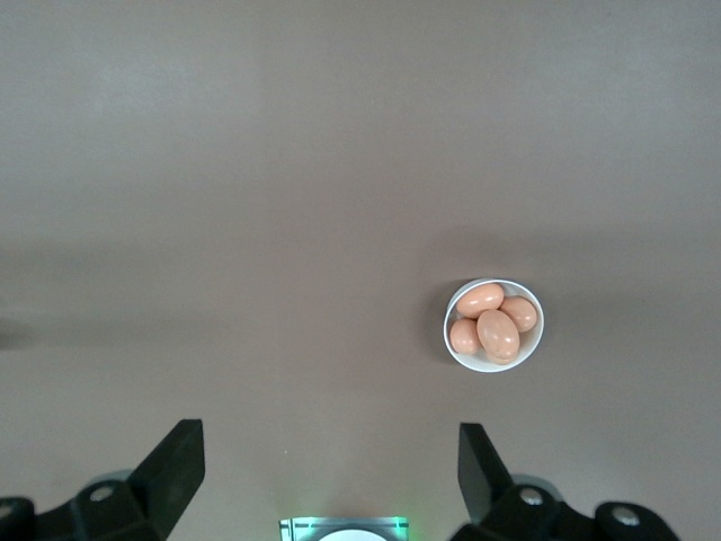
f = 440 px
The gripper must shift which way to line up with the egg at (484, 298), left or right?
Right
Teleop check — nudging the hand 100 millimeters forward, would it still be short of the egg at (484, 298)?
Yes
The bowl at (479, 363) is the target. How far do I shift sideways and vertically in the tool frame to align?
Right: 15.6 centimeters and down: 9.4 centimeters
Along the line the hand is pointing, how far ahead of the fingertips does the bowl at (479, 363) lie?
36.0 centimeters
